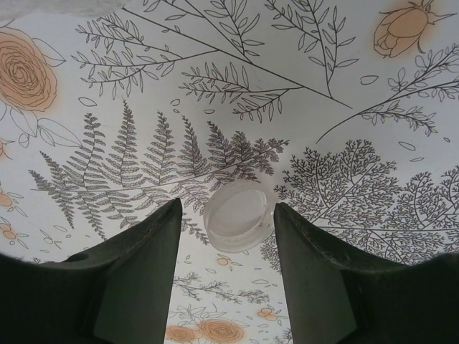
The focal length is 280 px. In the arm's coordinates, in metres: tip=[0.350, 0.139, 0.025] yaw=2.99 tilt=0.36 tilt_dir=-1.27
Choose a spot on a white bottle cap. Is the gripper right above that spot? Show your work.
White bottle cap: pixel (239, 211)
Where the gripper would land: (231, 192)
Gap right in the image ≈ 0.005 m
Gap up in the image ≈ -0.013 m
Image right, in the arm's axes = (cos(yaw), sin(yaw)) = (cos(2.99), sin(2.99)) = (-0.989, 0.151)
Image up, in the arm's axes = (-sin(yaw), cos(yaw)) = (-0.151, -0.989)
Move = gap right * image right + gap up * image up = 0.005 * (-0.989, 0.151) + (-0.013) * (-0.151, -0.989) = (-0.003, 0.014) m
Target = tip + move = (0.350, 0.139) + (-0.003, 0.014) = (0.347, 0.153) m
Length of the move = sqrt((-0.003)^2 + 0.014^2) = 0.014 m
Lined up (within 0.02 m)? 0.014 < 0.02, so yes
